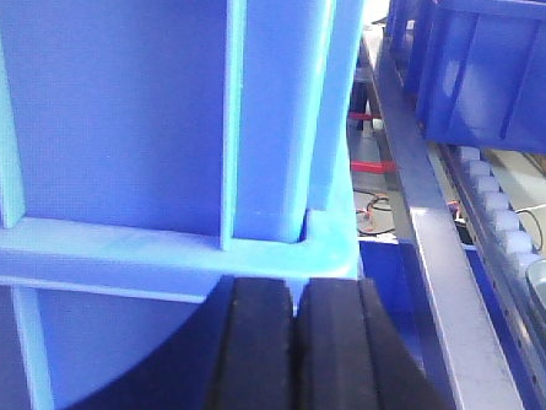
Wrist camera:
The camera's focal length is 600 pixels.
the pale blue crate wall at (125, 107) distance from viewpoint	201 millimeters
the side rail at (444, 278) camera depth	440 millimeters
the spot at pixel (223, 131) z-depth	196 millimeters
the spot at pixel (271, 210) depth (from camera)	223 millimeters
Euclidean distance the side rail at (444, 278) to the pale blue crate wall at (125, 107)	308 millimeters
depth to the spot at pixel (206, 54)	189 millimeters
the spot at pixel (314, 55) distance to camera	193 millimeters
